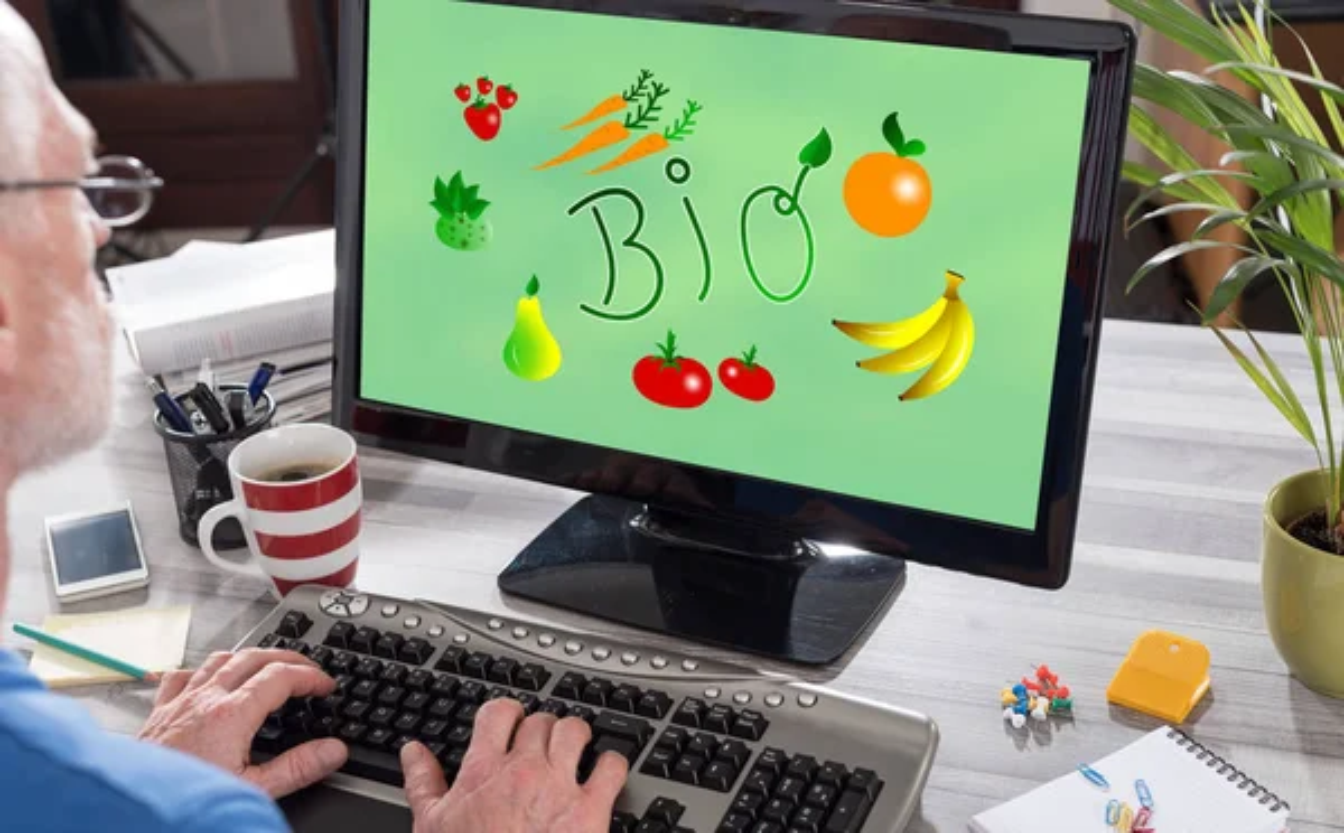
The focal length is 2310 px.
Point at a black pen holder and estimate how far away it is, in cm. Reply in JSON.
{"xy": [209, 471], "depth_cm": 144.1}
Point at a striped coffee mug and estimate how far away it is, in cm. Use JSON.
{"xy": [294, 507], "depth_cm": 135.5}
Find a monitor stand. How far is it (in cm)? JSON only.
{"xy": [706, 578], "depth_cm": 138.0}
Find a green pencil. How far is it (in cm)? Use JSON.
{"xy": [86, 654], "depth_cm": 132.6}
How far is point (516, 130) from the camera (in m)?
1.334
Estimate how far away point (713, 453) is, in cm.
133.5
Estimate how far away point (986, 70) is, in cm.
120.8
